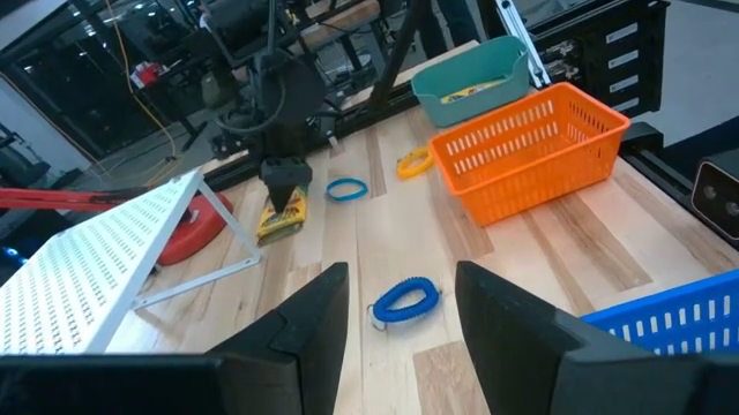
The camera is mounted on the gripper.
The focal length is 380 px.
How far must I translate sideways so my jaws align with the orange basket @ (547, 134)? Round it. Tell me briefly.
7 inches to the right, more or less.
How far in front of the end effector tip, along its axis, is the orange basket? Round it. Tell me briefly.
Roughly 12 inches.
